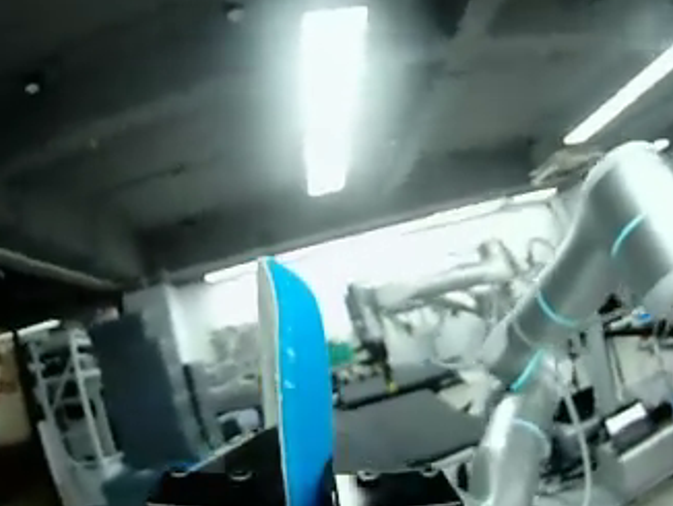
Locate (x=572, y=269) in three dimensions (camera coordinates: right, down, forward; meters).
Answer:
(0.262, 0.015, 0.434)

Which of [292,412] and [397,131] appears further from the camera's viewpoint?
[397,131]

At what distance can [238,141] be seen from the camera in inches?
138.44

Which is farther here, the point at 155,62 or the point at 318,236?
the point at 318,236

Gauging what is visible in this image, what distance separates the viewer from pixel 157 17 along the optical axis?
2.059 meters

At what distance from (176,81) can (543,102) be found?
3.460m

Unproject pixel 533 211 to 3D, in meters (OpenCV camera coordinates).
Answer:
(2.484, -0.538, 5.102)

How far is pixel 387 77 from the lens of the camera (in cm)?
316.6

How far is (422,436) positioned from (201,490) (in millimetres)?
1572

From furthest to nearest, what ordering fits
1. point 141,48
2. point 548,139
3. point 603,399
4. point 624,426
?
point 548,139, point 141,48, point 603,399, point 624,426

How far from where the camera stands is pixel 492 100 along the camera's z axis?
3.767 m

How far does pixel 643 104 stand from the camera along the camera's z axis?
408.0 cm

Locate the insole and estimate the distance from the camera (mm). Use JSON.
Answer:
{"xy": [296, 430], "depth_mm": 95}

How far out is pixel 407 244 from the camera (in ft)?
16.524

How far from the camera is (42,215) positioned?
3.355 metres

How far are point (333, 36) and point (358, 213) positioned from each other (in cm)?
321.6

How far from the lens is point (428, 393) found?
7.397 ft

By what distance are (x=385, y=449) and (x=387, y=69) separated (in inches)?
103.52
